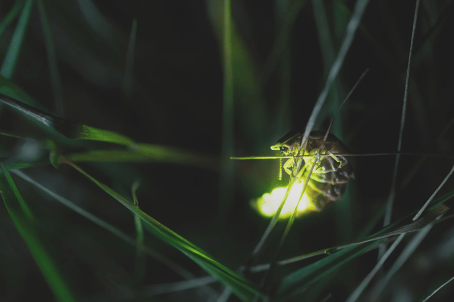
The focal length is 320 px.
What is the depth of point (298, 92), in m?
0.082
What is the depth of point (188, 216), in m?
0.080
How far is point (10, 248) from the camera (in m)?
0.074
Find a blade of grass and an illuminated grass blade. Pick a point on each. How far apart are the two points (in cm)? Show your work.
Blade of grass: at (105, 226), depth ≈ 5.5 cm
Illuminated grass blade: at (186, 248), depth ≈ 4.1 cm
Difference in the image plane ≈ 1.5 cm
Depth difference = 5.5 - 4.1 = 1.4 cm
Straight-line distance = √(difference in the image plane² + depth difference²) = √(1.5² + 1.4²) = 2.1 cm
